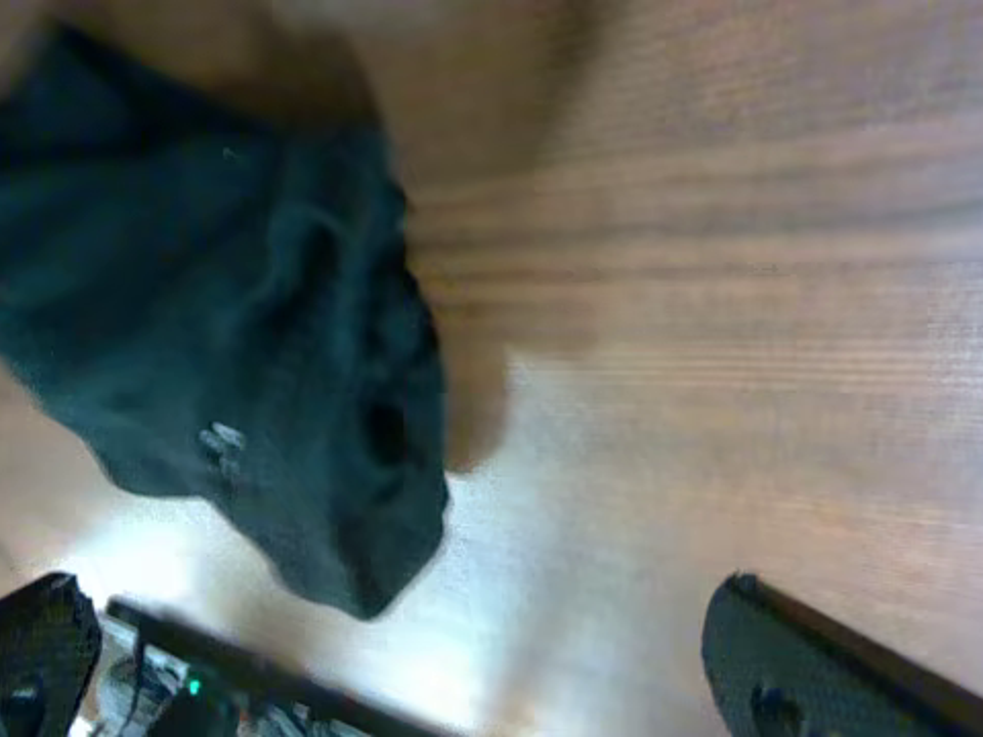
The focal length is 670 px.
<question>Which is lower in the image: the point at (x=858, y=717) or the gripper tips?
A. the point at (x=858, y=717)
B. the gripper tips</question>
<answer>A.</answer>
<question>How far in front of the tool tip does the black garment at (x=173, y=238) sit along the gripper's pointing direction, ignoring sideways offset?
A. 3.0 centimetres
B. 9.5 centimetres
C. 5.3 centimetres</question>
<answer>B.</answer>
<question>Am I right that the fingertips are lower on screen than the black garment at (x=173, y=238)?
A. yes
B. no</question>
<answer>A.</answer>
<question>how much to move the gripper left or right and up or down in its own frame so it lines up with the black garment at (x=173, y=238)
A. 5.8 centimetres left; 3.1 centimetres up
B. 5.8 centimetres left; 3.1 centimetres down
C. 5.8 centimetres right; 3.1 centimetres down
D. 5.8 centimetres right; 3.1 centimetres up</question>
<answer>A.</answer>
